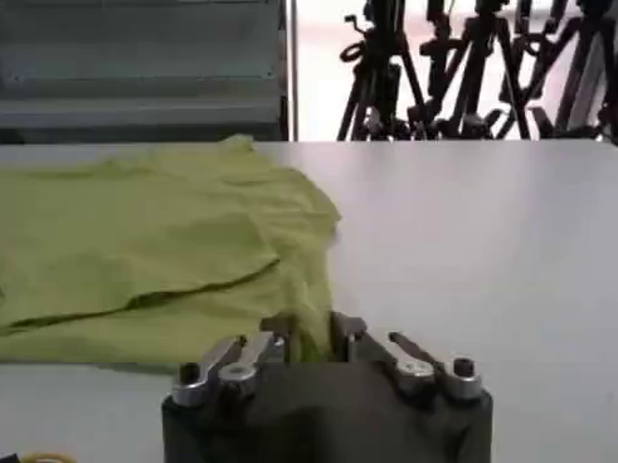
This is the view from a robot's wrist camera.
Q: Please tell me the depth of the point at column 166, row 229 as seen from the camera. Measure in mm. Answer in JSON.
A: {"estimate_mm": 309}
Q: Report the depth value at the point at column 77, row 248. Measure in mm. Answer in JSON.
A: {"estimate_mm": 299}
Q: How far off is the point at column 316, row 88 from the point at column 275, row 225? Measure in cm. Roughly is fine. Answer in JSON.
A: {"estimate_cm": 110}
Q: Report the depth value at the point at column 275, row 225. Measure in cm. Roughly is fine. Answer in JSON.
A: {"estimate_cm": 33}
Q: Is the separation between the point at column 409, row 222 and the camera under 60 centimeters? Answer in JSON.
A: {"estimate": true}
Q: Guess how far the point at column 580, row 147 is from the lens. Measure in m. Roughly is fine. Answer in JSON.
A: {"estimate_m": 0.51}
